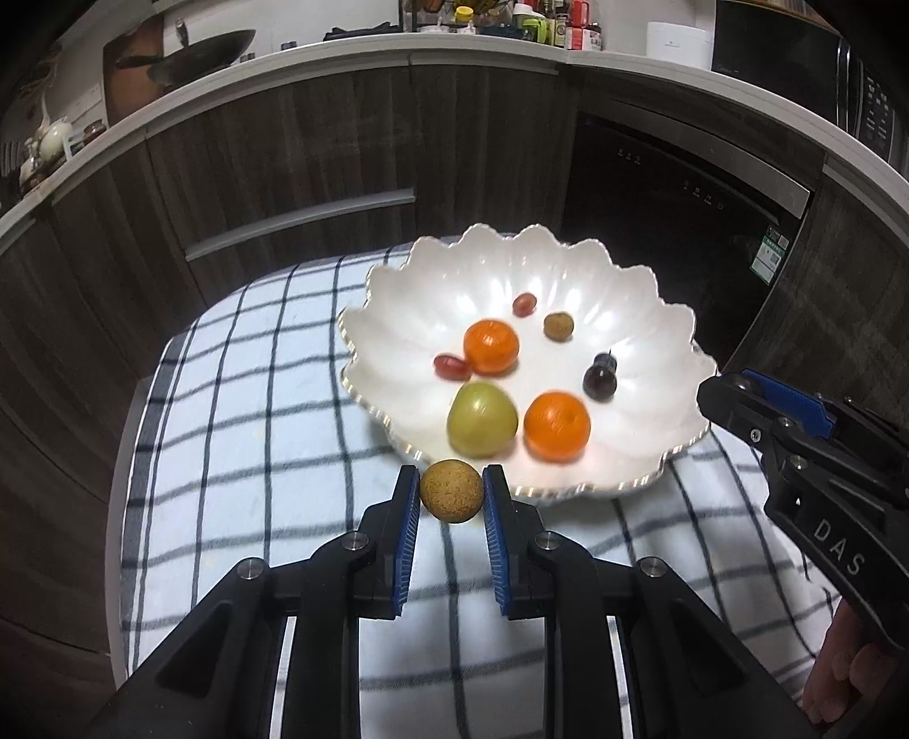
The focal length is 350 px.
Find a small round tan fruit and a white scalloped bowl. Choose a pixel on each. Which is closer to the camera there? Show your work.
Small round tan fruit: at (451, 490), depth ≈ 10.9 cm
White scalloped bowl: at (653, 340), depth ≈ 27.1 cm
Compare the depths: 10.9 < 27.1
Answer: small round tan fruit
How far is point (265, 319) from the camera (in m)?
0.342
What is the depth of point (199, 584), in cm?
16.9
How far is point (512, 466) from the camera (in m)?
0.231
